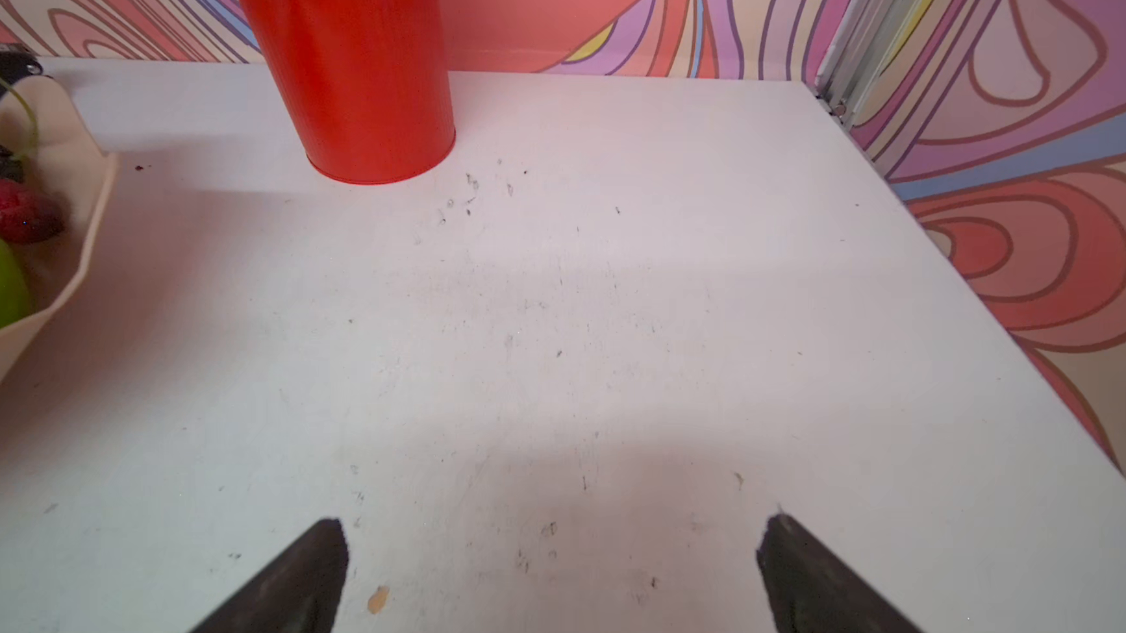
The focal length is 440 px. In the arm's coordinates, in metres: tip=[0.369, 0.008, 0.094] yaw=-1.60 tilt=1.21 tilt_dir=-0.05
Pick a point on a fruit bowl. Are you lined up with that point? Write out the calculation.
Fruit bowl: pixel (75, 170)
Spot straight below the gripper: (541, 610)
Error right in the image ≈ -0.230 m
Error up in the image ≈ 0.161 m
Image right, in the arm's axes = (cos(yaw), sin(yaw)) = (cos(-1.60), sin(-1.60)) = (-0.029, -1.000)
Image up, in the arm's axes = (-sin(yaw), cos(yaw)) = (1.000, -0.029)
Move = error right * image right + error up * image up = -0.230 * (-0.029, -1.000) + 0.161 * (1.000, -0.029) = (0.168, 0.225) m
Target = tip + move = (0.369, 0.008) + (0.168, 0.225) = (0.537, 0.233) m
Distance to move = sqrt(0.168^2 + 0.225^2) = 0.281 m
Lined up (within 0.02 m)? 0.281 >= 0.02, so no
